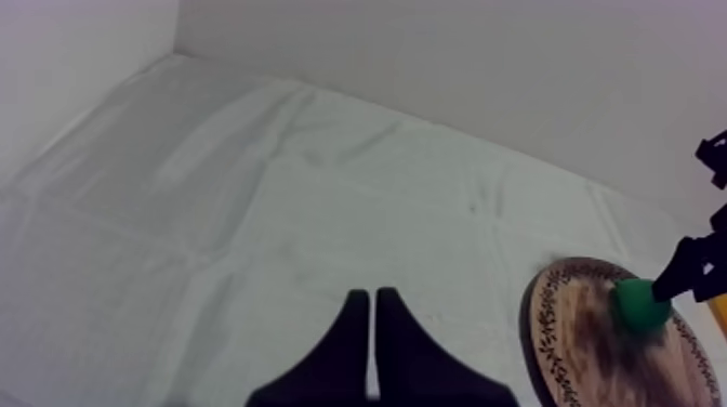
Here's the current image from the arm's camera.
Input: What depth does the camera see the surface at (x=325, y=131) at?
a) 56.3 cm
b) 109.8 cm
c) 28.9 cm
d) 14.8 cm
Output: a
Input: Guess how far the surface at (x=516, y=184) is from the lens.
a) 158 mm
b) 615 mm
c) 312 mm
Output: b
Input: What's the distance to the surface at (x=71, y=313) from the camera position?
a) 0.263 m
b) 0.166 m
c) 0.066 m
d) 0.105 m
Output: a
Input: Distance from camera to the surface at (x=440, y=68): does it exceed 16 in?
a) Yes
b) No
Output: a
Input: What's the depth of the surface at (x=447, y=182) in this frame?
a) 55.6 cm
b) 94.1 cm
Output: a
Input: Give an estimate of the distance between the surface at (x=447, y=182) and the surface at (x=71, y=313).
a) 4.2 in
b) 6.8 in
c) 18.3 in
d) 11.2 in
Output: c
